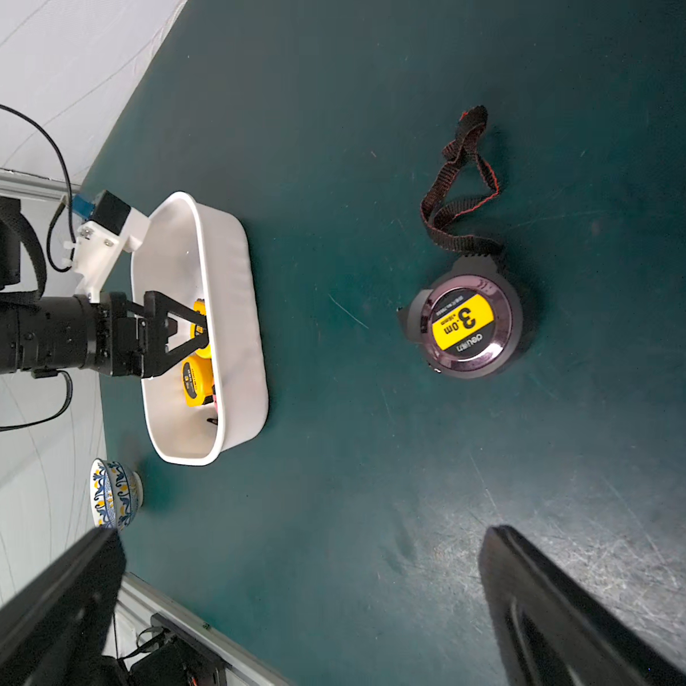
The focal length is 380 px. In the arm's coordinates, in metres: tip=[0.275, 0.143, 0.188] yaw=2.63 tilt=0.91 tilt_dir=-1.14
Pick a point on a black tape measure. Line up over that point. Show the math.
Black tape measure: at (461, 320)
Spot straight below the gripper: (526, 435)
Error right in the image: about -0.019 m
Error up in the image: about 0.060 m
Image right, in the arm's axes = (cos(yaw), sin(yaw)) = (cos(2.63), sin(2.63)) = (-0.872, 0.490)
Image up, in the arm's axes = (-sin(yaw), cos(yaw)) = (-0.490, -0.872)
Move = error right * image right + error up * image up = -0.019 * (-0.872, 0.490) + 0.060 * (-0.490, -0.872) = (-0.013, -0.062) m
Target = tip + move = (0.275, 0.143) + (-0.013, -0.062) = (0.262, 0.081) m
Distance to move = sqrt((-0.013)^2 + (-0.062)^2) = 0.063 m
Already lined up (within 0.02 m)? 0.063 >= 0.02, so no
